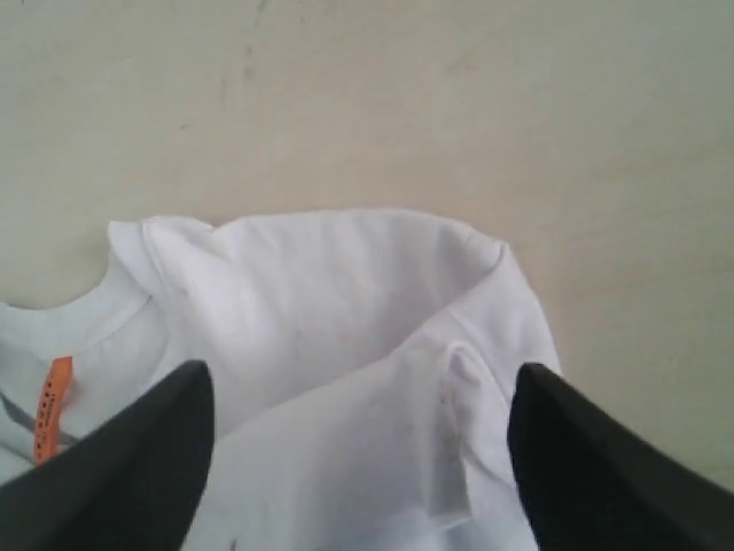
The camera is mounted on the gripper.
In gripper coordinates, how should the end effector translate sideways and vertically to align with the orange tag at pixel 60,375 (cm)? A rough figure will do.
Shift 15 cm to the left and 8 cm down.

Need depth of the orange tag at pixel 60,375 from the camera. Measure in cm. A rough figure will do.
Roughly 28 cm.

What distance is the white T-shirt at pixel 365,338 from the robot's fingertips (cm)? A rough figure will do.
My estimate: 6 cm.

